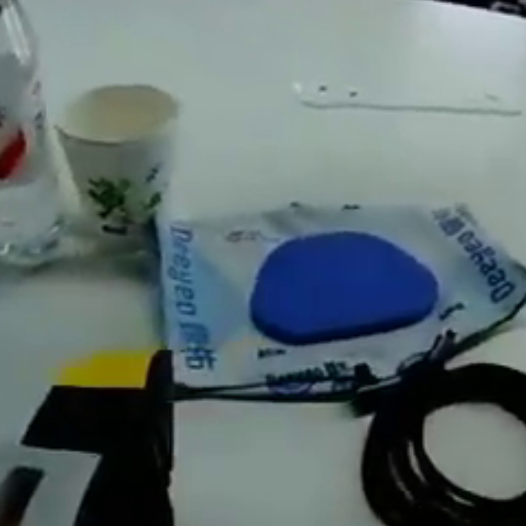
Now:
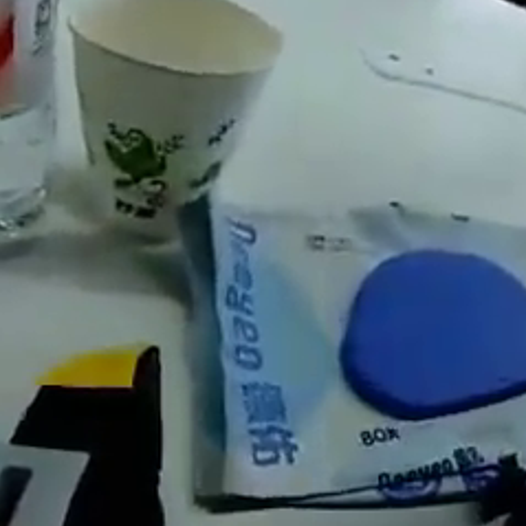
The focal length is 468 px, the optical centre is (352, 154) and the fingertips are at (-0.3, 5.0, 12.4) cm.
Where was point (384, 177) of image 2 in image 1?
[300, 184]
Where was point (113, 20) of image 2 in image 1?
[79, 116]
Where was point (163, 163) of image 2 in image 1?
[122, 198]
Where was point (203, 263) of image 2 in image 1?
[156, 255]
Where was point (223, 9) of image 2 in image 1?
[149, 94]
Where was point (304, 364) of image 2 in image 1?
[224, 311]
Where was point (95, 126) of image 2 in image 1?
[80, 182]
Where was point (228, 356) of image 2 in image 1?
[170, 307]
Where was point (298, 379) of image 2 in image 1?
[218, 320]
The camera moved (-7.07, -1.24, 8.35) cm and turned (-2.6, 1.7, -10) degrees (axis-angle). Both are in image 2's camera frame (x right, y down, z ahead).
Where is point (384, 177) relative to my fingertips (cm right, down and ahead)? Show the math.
Match in image 1: (300, 184)
Lens distortion: small
Without the rotation = (300, 184) rotated by (2.6, -1.7, 10) degrees = (283, 152)
Shift in x = 283 − 384 = -101 px
Pixels from centre = 283 − 352 = -69 px
Depth = (focal length × move right − pixels from centre × move ahead) ÷ shift = (468 × (-7.07) − (-69) × 8.35) ÷ (-101) = (-3308.76 − (-576.15)) ÷ (-101) = -2732.61 ÷ (-101) = 27.1 cm
Right of the camera = (x − centre x) × depth ÷ focal length = (384 − 352) × 27.1 ÷ 468 = 1.9 cm
Down from the camera = (y − centre y) × depth ÷ focal length = (177 − 154) × 27.1 ÷ 468 = 1.3 cm
From the fingertips = (right, down, depth) − fingertips = (1.9, 1.3, 27.1) − (-0.3, 5.0, 12.4) = (2.2, -3.7, 14.7) cm
Would closing now pinch that exact spot? no
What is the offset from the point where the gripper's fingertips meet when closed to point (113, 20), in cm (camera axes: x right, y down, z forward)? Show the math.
Match in image 1: (79, 116)
Lens distortion: too large to triangulate
Depth by eye ≈ 14.9 cm
Right of the camera ≈ -8.7 cm
Down from the camera ≈ -4.8 cm
From the fingertips = (right, down, depth) − fingertips = (-8.7, -4.8, 14.9) − (-0.3, 5.0, 12.4) = (-8.4, -9.8, 2.5) cm
Would closing now pinch that exact spot? no
